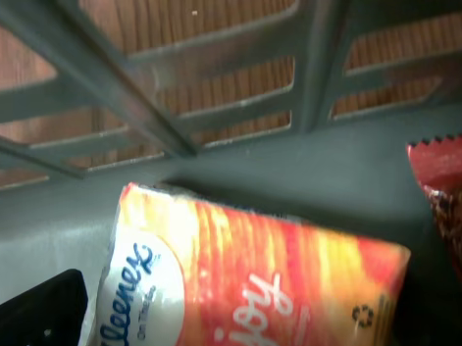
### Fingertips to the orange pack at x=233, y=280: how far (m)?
0.023

